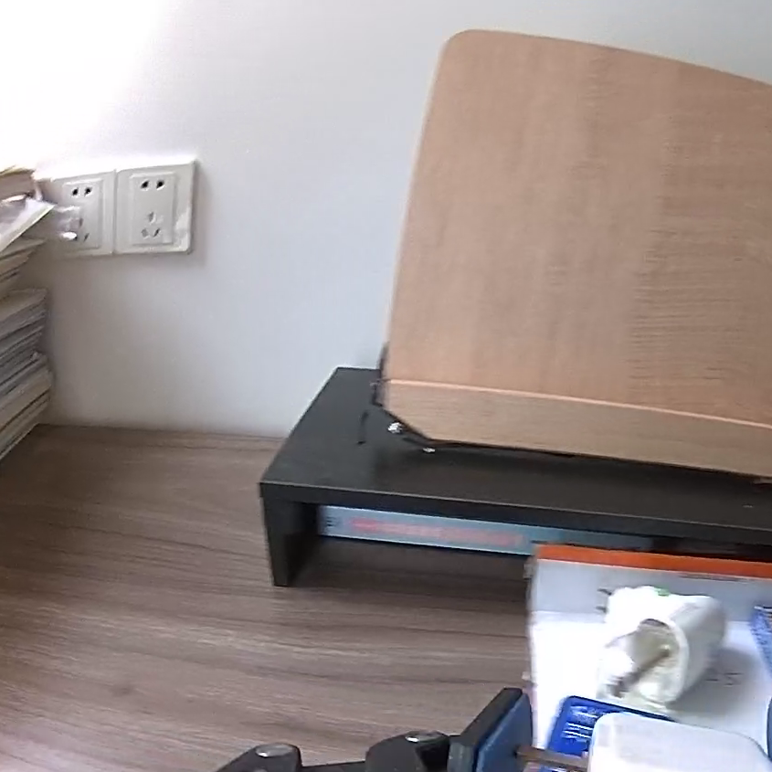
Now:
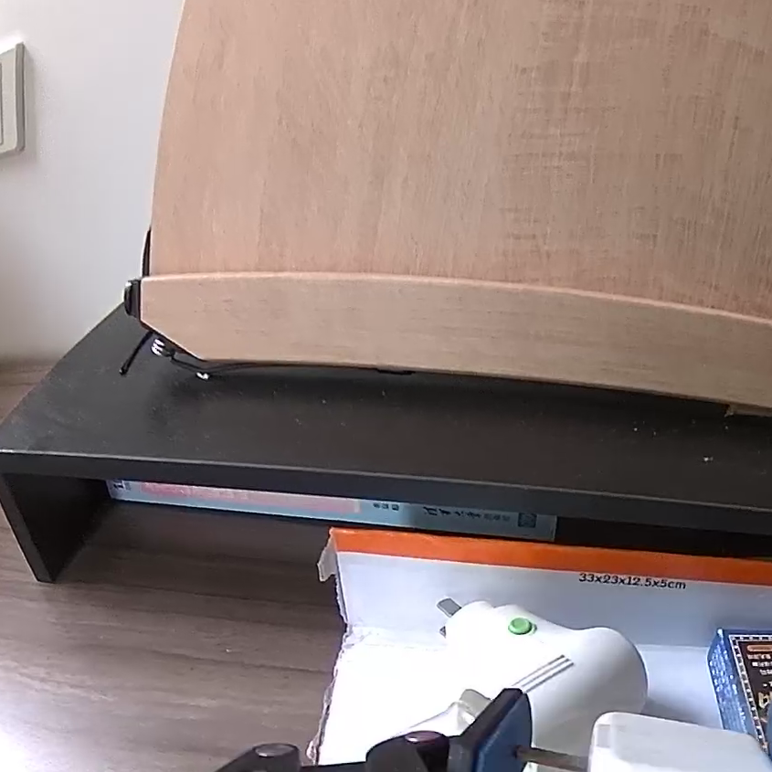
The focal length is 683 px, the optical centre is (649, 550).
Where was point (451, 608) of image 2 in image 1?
[606, 595]
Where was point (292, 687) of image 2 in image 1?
[510, 645]
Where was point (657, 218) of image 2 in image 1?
[714, 367]
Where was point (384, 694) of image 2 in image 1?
[566, 650]
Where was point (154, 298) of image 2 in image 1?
[397, 395]
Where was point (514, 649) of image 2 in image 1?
[663, 601]
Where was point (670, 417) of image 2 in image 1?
[723, 484]
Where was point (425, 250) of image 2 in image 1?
[580, 381]
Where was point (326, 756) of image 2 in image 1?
[538, 679]
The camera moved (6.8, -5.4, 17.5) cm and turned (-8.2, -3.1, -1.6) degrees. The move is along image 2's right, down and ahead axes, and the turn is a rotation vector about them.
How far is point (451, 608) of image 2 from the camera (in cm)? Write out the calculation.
Same point in image 1: (606, 595)
Lens distortion: small
With the camera's turn undone = (606, 595) rotated by (8.2, 3.1, 1.6) degrees = (643, 496)
Parallax in x = 643 - 451 = 192 px
Pixels from centre = 643 - 649 = -6 px
Depth = (focal length · move right - pixels from centre · move ahead) / parallax = (683 · 6.8 - (-6) · 17.5) / 192 = (4644.4 - (-105)) / 192 = 4749.4 / 192 = 24.7 cm
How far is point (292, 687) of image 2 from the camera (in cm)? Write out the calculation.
Same point in image 1: (510, 645)
Lens distortion: too large to triangulate
Estimated depth ≈ 22.4 cm
